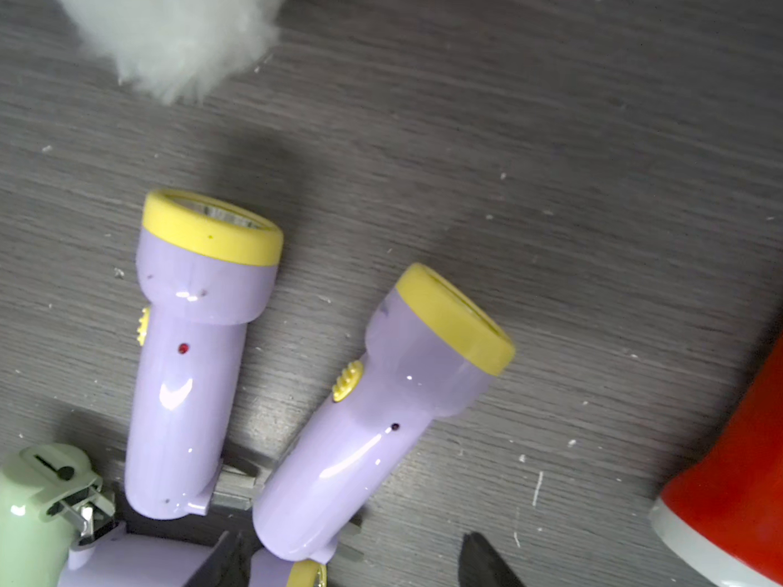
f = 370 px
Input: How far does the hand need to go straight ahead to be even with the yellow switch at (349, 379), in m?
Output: Estimated 0.050 metres.
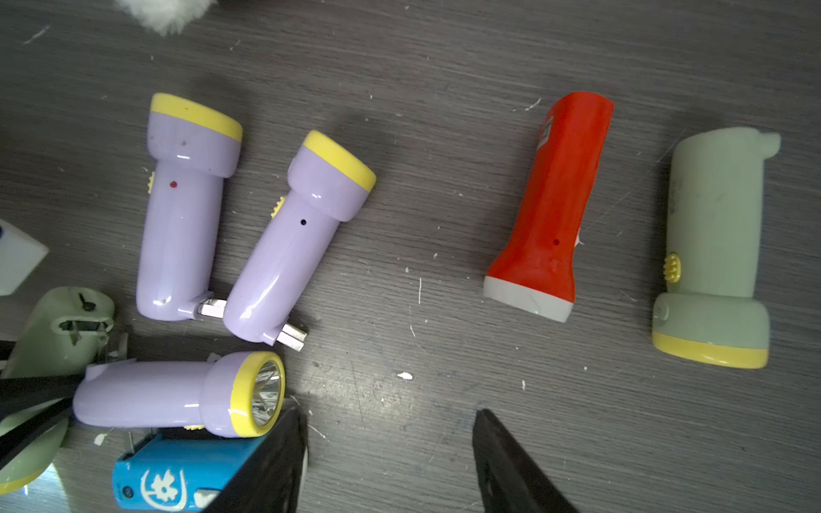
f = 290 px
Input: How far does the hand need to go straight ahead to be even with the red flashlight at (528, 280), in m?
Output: Estimated 0.070 metres.
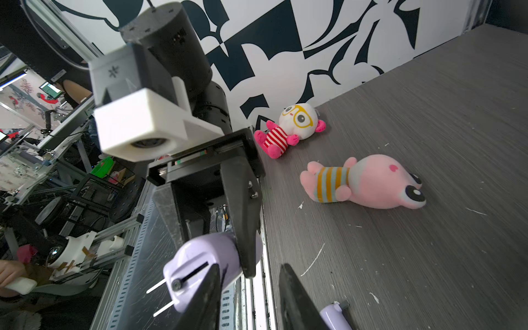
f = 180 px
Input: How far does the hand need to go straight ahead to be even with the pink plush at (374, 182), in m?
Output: Estimated 0.216 metres.
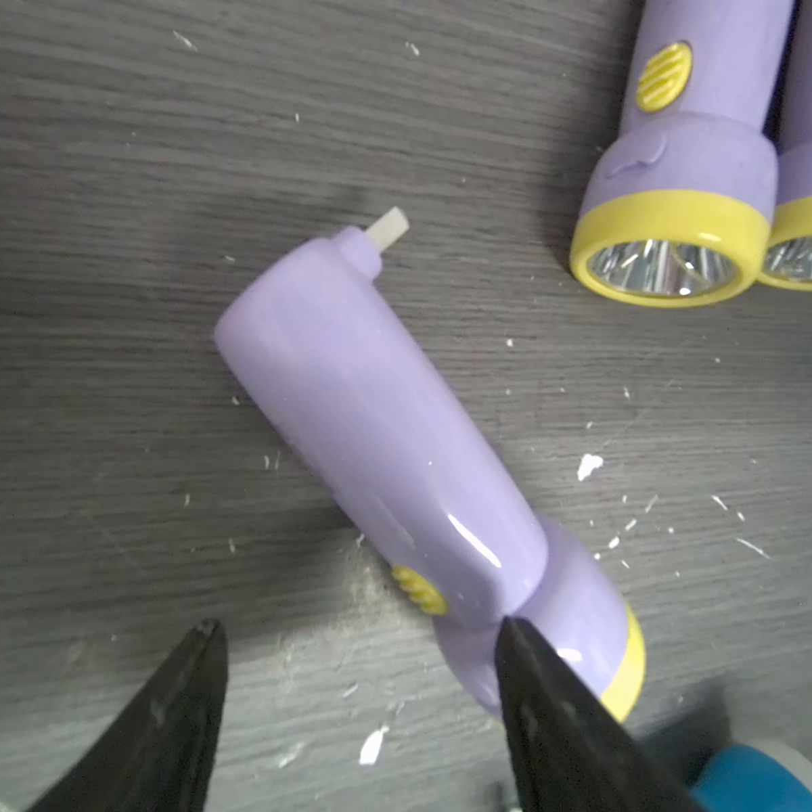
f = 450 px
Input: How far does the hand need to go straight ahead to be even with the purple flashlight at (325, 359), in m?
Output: Estimated 0.015 metres.
